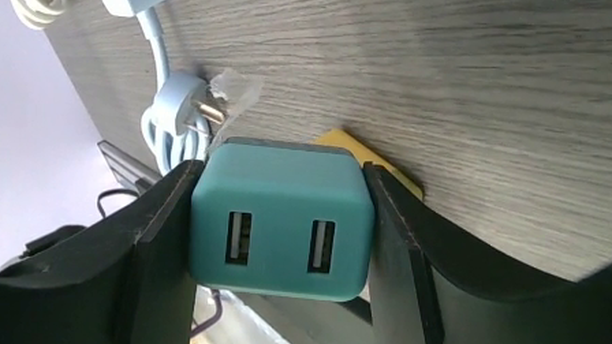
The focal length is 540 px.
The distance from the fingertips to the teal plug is 4 cm.
